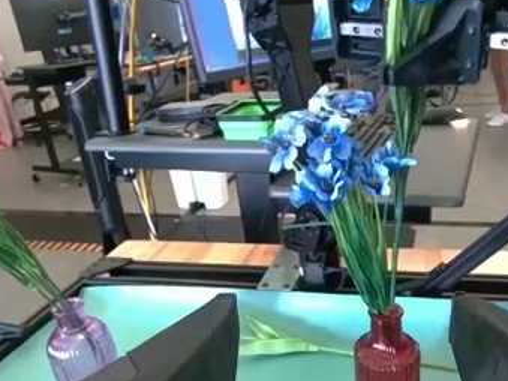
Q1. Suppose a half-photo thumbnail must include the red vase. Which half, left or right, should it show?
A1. right

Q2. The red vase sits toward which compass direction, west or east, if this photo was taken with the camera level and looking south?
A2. west

